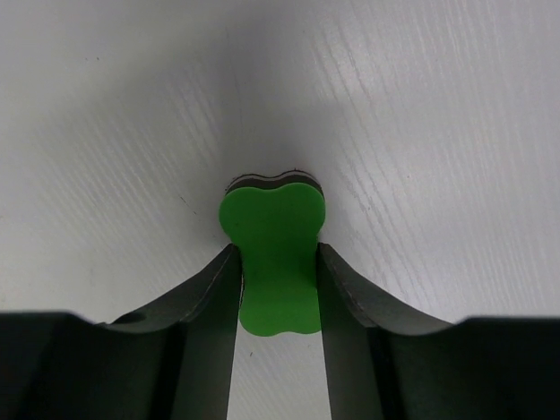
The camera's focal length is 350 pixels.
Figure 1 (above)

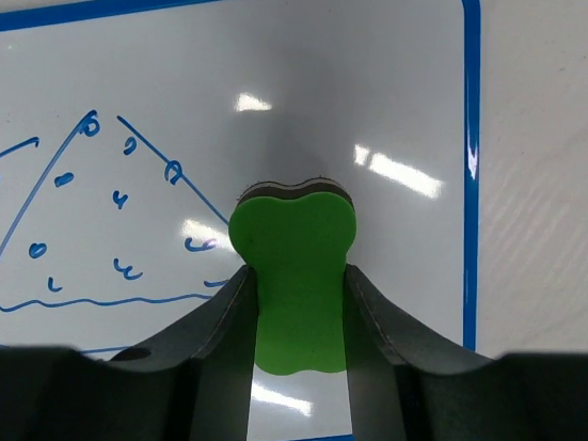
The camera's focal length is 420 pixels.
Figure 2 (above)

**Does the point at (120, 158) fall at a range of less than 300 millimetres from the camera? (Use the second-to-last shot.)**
Yep

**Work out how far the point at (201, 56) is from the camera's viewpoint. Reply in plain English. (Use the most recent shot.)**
Measured from the camera, the point at (201, 56) is 156 millimetres away.

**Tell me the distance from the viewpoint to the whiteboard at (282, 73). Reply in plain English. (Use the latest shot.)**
The camera sees the whiteboard at (282, 73) at a depth of 157 millimetres.

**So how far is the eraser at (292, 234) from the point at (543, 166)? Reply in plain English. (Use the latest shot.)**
The distance of the eraser at (292, 234) from the point at (543, 166) is about 112 millimetres.

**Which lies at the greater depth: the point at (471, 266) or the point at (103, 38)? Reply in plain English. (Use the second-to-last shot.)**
Given the point at (471, 266) and the point at (103, 38), the farther one from the lens is the point at (471, 266).

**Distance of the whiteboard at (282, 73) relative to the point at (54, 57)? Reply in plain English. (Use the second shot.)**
The estimated distance from the whiteboard at (282, 73) to the point at (54, 57) is 85 millimetres.

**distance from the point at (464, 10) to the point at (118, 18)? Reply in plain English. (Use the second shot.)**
The estimated distance from the point at (118, 18) to the point at (464, 10) is 126 millimetres.

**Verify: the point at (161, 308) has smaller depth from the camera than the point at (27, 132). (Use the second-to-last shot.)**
Yep

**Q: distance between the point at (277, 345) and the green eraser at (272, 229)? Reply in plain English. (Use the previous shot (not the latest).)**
Measured point to point, the point at (277, 345) and the green eraser at (272, 229) are 78 millimetres apart.

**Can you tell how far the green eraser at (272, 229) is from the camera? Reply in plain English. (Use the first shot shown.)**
Relative to the camera, the green eraser at (272, 229) sits at a depth of 134 millimetres.

